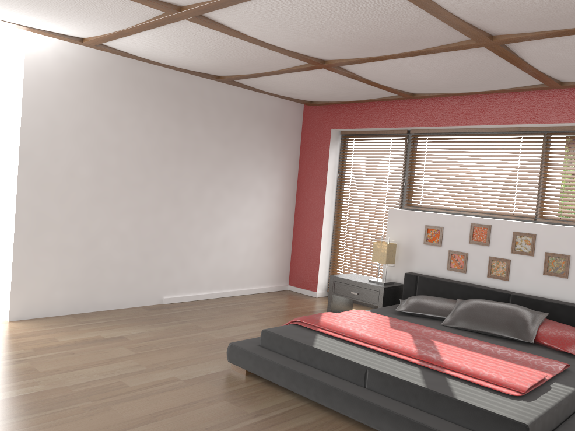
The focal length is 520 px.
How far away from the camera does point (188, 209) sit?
5.59 m

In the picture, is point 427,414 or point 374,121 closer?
point 427,414

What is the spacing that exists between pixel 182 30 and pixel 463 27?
1.89m

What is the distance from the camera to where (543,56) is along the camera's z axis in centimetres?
350

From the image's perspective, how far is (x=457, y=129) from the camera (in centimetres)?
539

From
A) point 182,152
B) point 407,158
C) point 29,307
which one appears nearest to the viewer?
point 29,307

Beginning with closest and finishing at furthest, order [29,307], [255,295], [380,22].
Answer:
1. [380,22]
2. [29,307]
3. [255,295]

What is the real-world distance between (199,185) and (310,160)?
163 cm

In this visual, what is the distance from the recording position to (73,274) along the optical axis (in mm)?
4754

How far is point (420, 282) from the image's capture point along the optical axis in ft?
16.9

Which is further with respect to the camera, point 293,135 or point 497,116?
point 293,135

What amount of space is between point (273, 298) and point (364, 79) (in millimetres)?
2828

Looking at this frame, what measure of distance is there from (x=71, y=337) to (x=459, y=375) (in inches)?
116

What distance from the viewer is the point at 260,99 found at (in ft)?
20.3

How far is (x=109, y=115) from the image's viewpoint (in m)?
4.86

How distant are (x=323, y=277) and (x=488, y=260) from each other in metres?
2.24

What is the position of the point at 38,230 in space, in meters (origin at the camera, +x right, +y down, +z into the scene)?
(-2.16, 0.13, 4.50)

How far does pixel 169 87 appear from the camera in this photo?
17.3ft

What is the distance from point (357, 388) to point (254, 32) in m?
2.40

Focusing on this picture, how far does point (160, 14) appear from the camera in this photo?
3.41 m

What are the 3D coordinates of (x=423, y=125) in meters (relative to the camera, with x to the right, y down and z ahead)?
(1.45, -0.96, 5.50)

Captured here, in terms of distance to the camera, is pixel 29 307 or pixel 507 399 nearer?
pixel 507 399

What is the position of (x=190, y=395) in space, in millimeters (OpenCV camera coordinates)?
(-595, 1107, 3194)
